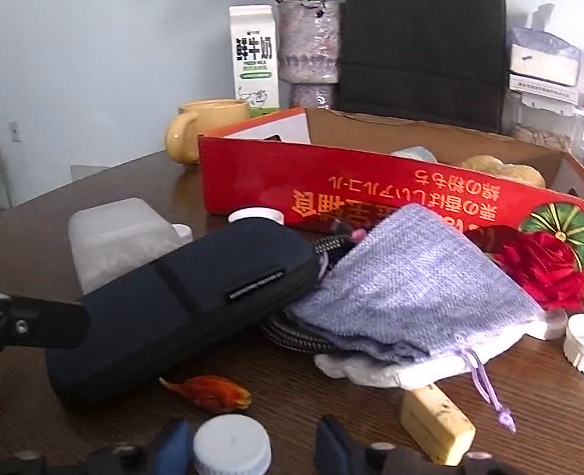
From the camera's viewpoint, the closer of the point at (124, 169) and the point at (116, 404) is the point at (116, 404).
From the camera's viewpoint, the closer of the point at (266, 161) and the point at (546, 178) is the point at (266, 161).
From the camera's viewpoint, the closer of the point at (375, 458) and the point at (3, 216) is the point at (375, 458).
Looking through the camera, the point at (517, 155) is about 45.3 cm away.
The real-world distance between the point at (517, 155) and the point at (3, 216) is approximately 58.6 cm.
